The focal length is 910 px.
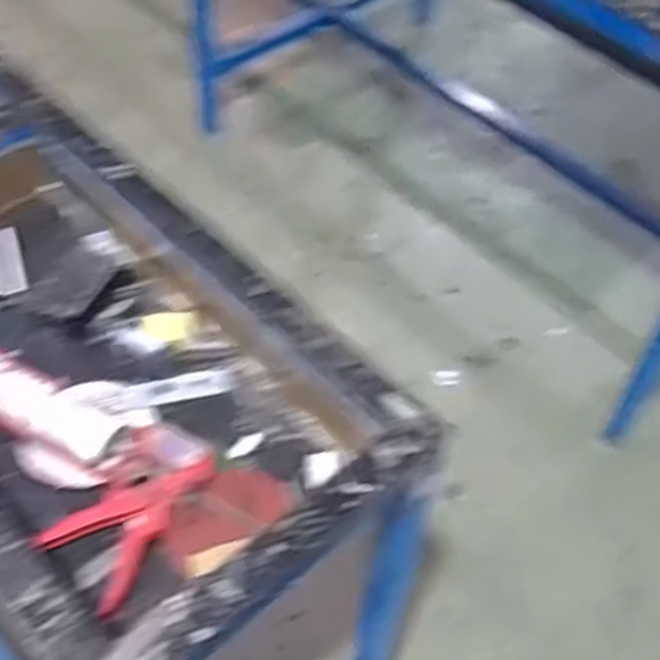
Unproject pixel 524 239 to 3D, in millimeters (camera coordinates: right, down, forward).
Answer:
(466, -216, 2168)

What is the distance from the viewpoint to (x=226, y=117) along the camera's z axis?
7.795 ft

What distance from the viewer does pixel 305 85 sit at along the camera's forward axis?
7.915ft

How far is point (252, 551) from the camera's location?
28.90 inches

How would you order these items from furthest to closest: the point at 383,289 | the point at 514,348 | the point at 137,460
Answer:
the point at 383,289
the point at 514,348
the point at 137,460

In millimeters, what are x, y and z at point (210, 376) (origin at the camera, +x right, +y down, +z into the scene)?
(-125, 49, 969)

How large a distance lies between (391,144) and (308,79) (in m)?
0.288

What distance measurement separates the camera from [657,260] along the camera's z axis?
75.69 inches

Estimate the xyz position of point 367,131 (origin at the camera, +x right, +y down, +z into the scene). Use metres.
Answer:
(0.099, -0.508, 2.362)

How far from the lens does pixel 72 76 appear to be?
2.531 meters

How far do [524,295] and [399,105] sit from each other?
2.238 ft

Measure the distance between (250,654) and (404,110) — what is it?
4.449 ft

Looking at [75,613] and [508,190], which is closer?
[75,613]

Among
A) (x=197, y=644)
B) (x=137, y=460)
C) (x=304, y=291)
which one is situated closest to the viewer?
(x=197, y=644)

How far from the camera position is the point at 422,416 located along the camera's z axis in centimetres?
81.9

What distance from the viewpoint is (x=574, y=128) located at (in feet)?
7.447

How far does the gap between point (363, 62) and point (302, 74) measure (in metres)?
0.171

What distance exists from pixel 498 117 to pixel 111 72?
1040 mm

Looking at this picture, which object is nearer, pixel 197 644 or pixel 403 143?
pixel 197 644

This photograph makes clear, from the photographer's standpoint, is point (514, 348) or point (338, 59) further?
point (338, 59)

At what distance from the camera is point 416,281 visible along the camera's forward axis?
77.44 inches

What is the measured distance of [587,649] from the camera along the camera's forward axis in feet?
4.871

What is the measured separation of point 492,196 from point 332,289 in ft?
1.471
